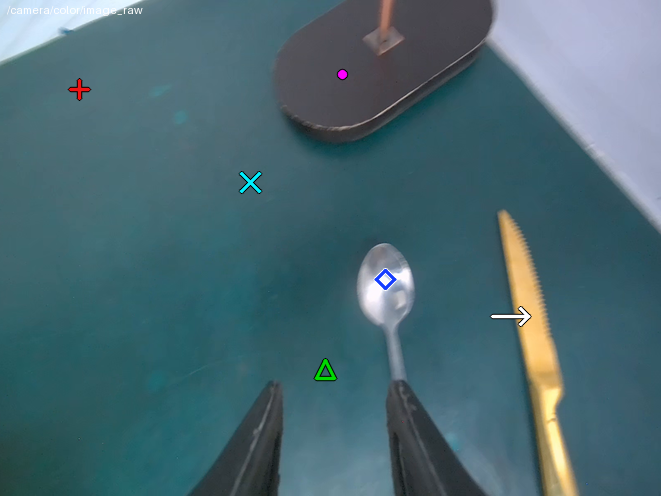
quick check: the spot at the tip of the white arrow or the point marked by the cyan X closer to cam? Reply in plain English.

For the spot at the tip of the white arrow versus the point marked by the cyan X, closer to the camera is the spot at the tip of the white arrow.

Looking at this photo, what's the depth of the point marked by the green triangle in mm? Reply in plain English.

The distance from the camera to the point marked by the green triangle is 206 mm.

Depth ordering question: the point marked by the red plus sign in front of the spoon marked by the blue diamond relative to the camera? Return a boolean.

false

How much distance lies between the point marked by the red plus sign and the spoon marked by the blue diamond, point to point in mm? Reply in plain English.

The point marked by the red plus sign and the spoon marked by the blue diamond are 384 mm apart.

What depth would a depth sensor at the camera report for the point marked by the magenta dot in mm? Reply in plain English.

From the viewpoint of this photo, the point marked by the magenta dot is 263 mm away.

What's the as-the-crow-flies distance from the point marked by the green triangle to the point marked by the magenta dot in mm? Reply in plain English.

The distance separating the point marked by the green triangle and the point marked by the magenta dot is roughly 244 mm.

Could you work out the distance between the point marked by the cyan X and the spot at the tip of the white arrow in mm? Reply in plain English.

The distance from the point marked by the cyan X to the spot at the tip of the white arrow is 250 mm.

